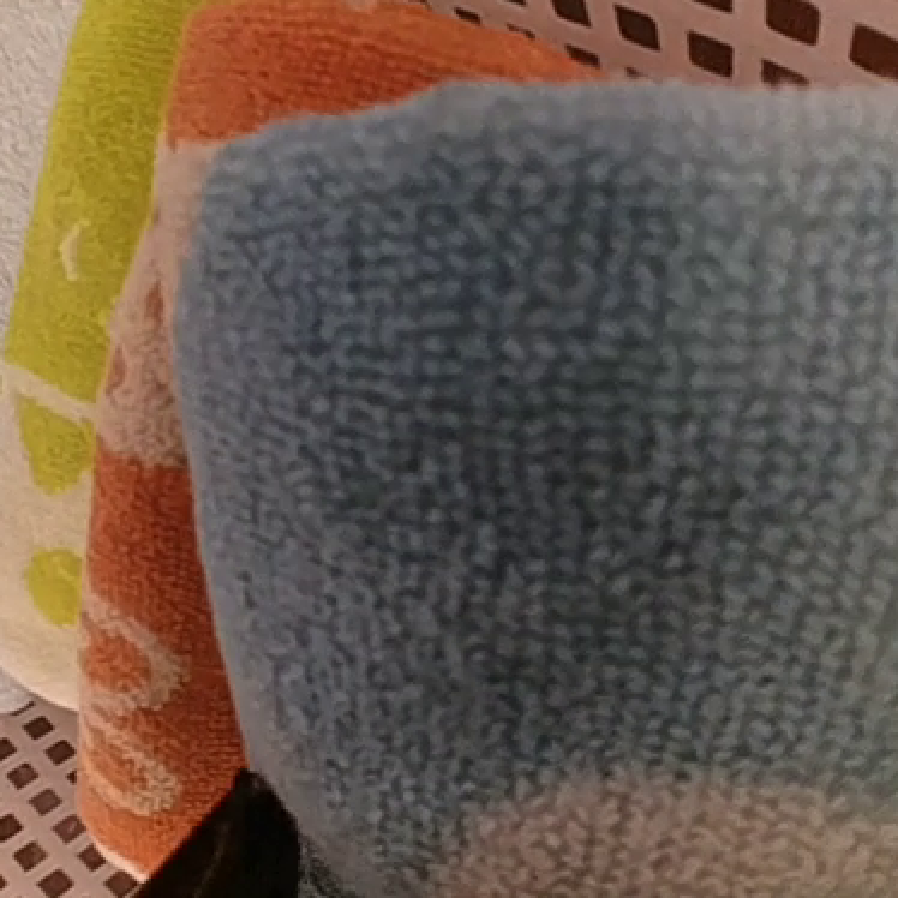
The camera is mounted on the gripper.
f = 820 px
### Seen from my wrist camera, is the light blue towel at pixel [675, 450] above or below my line, and how far (m)?
up: 0.059

### Which way is the light blue towel from the fingertips, left or right, and how far (m)?
right: 0.012

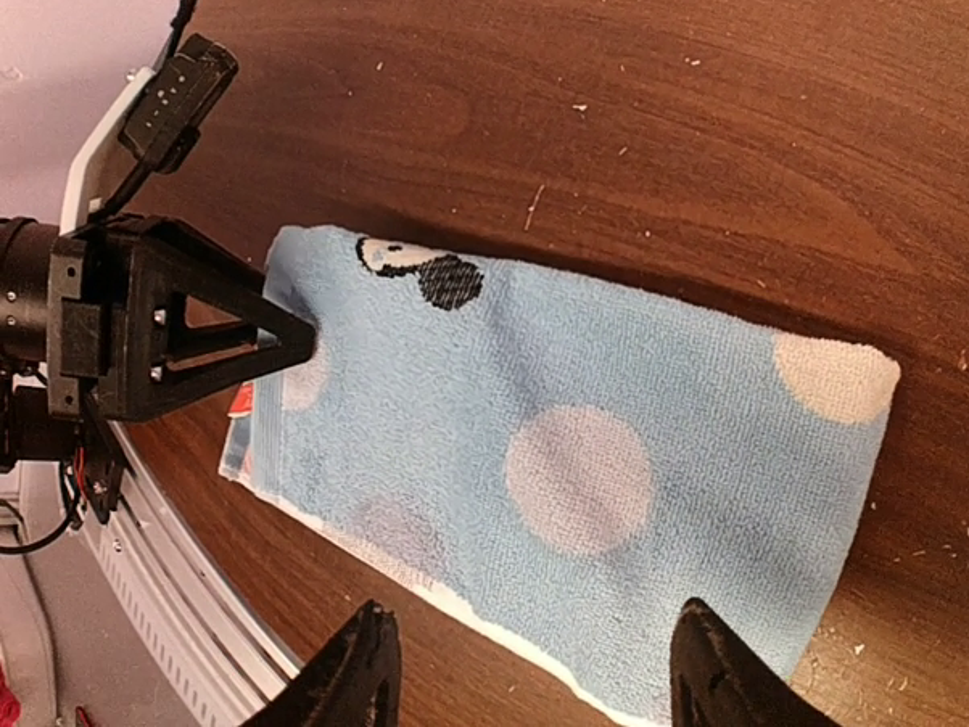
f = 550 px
### Which way is the orange tag from the fingertips, left or right, and how far (m)?
left: 0.140

